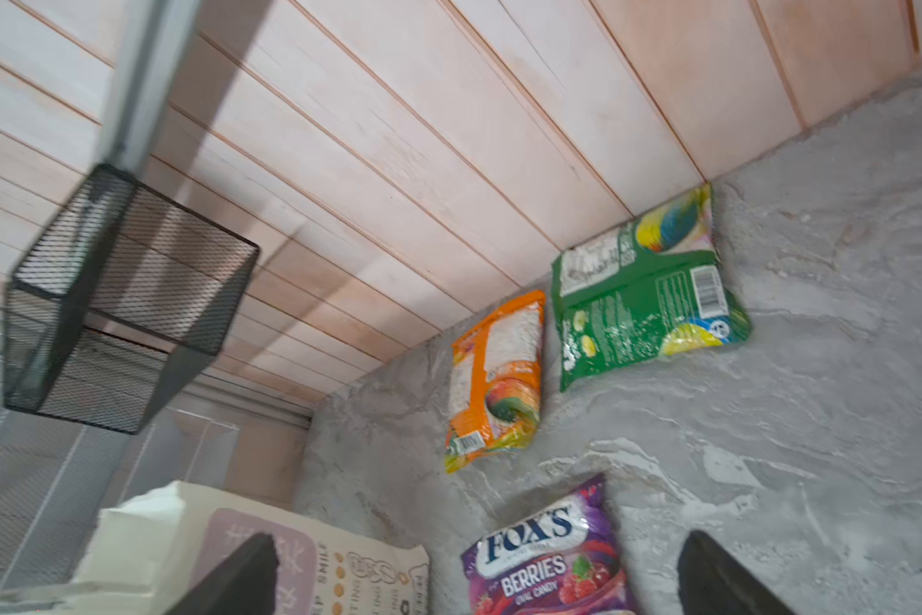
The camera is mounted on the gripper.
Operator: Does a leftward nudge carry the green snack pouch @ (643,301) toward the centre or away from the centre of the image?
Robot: toward the centre
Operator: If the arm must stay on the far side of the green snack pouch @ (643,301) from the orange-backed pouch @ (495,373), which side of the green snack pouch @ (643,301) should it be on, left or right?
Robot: right
